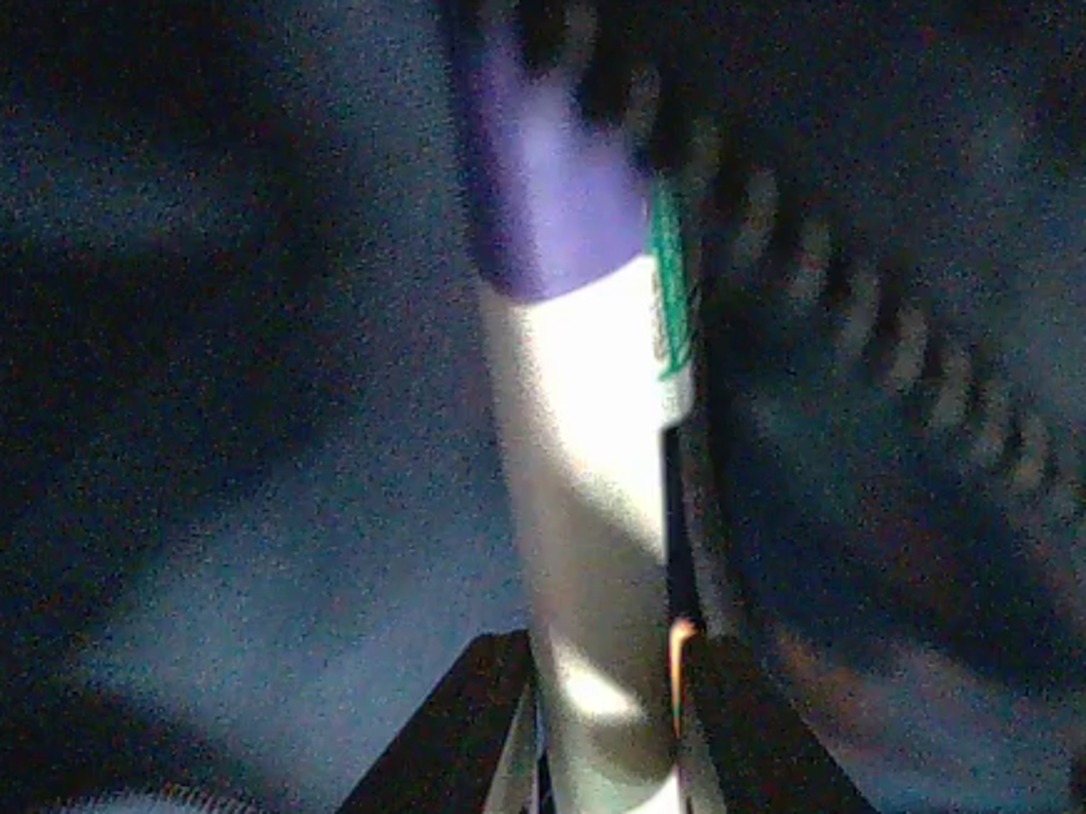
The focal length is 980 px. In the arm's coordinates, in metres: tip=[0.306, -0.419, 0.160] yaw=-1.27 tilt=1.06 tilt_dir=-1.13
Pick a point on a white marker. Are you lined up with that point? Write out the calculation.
White marker: at (592, 488)
Going straight down, the gripper lands at: (609, 694)
Gap right in the picture ~ -0.008 m
Gap up in the picture ~ 0.027 m
Picture right, in the arm's axes = (cos(yaw), sin(yaw)) = (cos(-1.27), sin(-1.27)) = (0.296, -0.955)
Picture up, in the arm's axes = (-sin(yaw), cos(yaw)) = (0.955, 0.296)
Move = gap right * picture right + gap up * picture up = -0.008 * (0.296, -0.955) + 0.027 * (0.955, 0.296) = (0.023, 0.016) m
New position = tip + move = (0.306, -0.419) + (0.023, 0.016) = (0.329, -0.403) m
Distance to move = sqrt(0.023**2 + 0.016**2) = 0.028 m
Lined up (within 0.02 m)? 0.028 >= 0.02, so no
